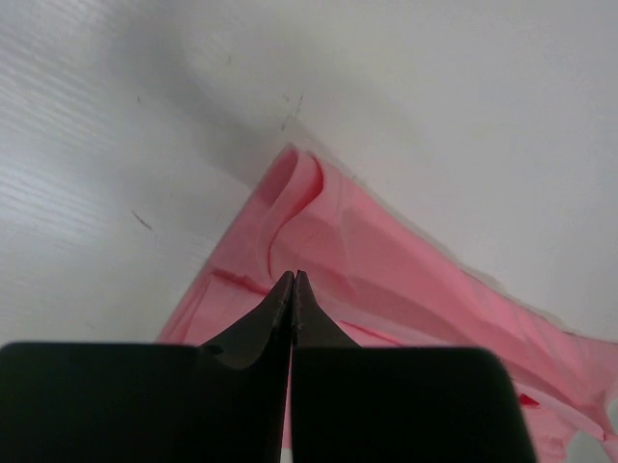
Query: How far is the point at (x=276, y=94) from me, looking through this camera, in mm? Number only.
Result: 186
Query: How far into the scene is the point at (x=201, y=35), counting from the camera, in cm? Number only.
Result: 16.4
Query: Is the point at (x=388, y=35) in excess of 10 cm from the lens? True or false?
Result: true
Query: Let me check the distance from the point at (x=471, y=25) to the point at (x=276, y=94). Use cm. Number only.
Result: 11.6
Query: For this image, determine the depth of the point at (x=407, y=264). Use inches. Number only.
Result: 10.5
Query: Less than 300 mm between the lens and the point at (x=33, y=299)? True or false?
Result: true
